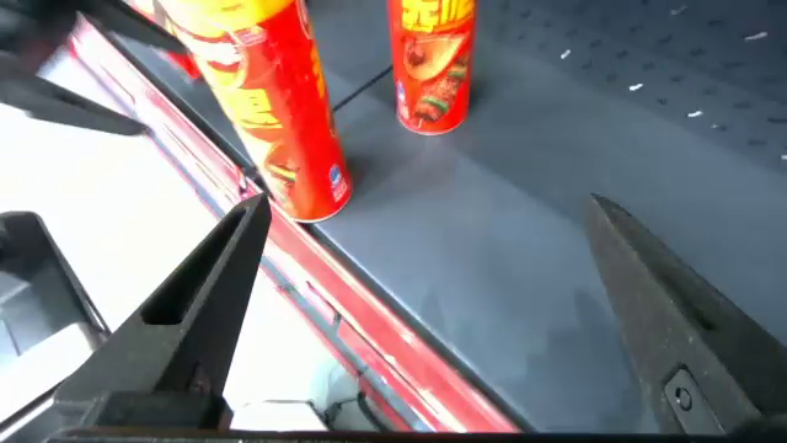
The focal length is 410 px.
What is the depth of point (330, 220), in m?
0.33
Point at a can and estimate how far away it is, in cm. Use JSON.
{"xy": [433, 23], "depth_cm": 27.2}
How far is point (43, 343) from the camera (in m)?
0.39
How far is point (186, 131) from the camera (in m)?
0.42
